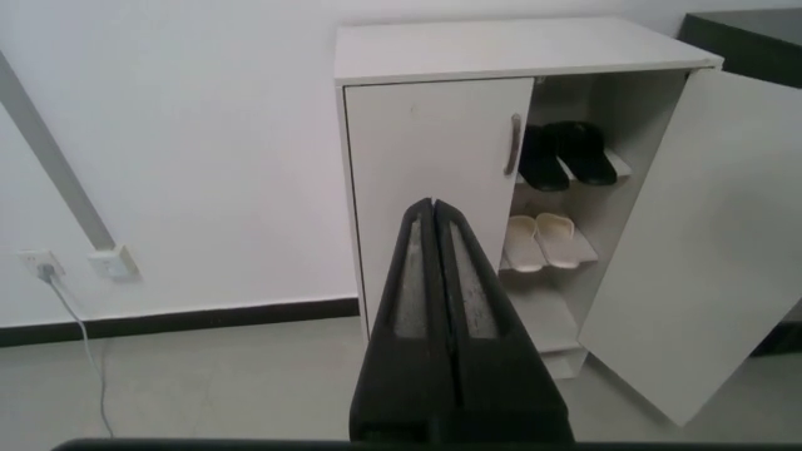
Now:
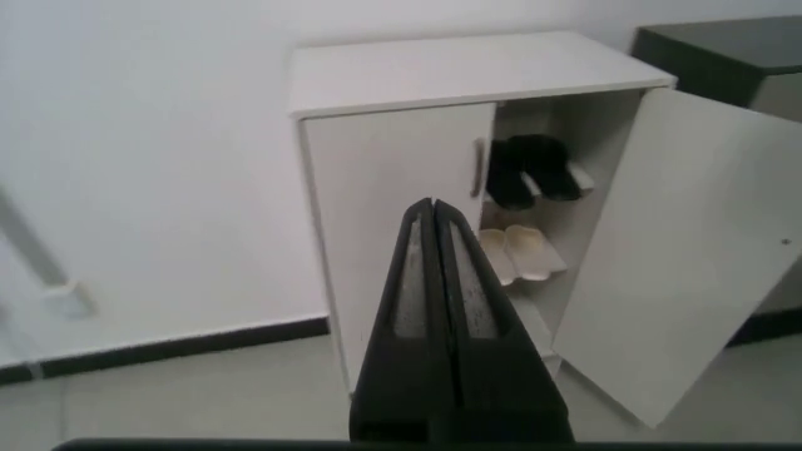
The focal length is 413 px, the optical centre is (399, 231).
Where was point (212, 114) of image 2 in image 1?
[256, 90]
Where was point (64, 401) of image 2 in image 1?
[106, 361]
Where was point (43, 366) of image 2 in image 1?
[86, 326]
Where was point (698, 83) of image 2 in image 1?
[748, 69]
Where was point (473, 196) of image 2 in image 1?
[506, 173]
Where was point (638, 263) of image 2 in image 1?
[673, 252]
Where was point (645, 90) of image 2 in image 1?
[691, 71]
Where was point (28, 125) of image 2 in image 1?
[89, 95]
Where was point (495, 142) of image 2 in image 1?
[530, 125]
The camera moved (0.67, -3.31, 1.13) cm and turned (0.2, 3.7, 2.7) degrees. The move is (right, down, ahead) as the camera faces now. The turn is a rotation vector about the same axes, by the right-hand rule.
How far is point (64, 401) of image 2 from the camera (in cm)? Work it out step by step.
Same point in image 1: (106, 361)
Lens distortion: small
Corrected for the turn = (106, 361) rotated by (-0.2, -3.7, -2.7) degrees = (71, 384)
Shift in y = 384 − 401 = -17 px
Pixels from centre = 384 − 231 = 153 px
Depth = (focal length × move down − pixels from centre × move ahead) / shift = (413 × (-3.31) − 153 × 1.13) / (-17) = (-1367.03 − 172.89) / (-17) = -1539.92 / (-17) = 90.6 cm
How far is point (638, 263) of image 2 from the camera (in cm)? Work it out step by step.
Same point in image 1: (673, 252)
Lens distortion: small
Corrected for the turn = (673, 252) rotated by (-0.2, -3.7, -2.7) degrees = (637, 241)
Shift in y = 241 − 263 = -22 px
Pixels from centre = 241 − 231 = 10 px
Depth = (focal length × move down − pixels from centre × move ahead) / shift = (413 × (-3.31) − 10 × 1.13) / (-22) = (-1367.03 − 11.3) / (-22) = -1378.33 / (-22) = 62.7 cm
